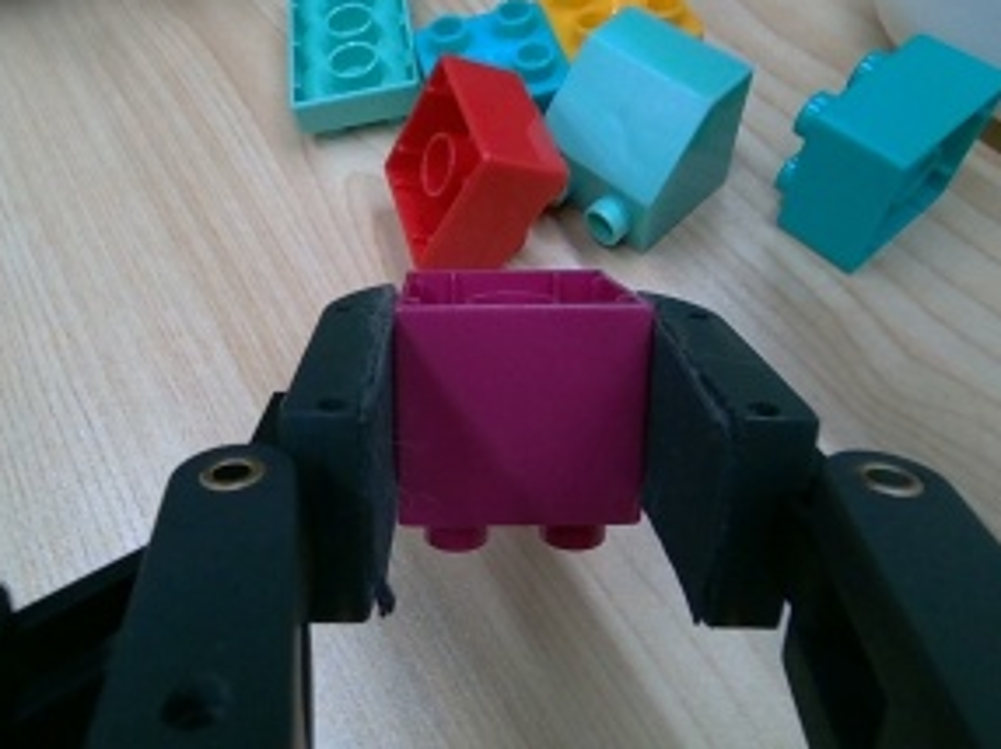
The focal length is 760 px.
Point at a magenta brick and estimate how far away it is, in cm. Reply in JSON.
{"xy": [519, 341], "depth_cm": 9.3}
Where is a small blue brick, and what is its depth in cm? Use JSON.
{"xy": [890, 134], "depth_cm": 13.2}
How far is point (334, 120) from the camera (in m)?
0.186
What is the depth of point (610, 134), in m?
0.153
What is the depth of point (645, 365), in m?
0.094
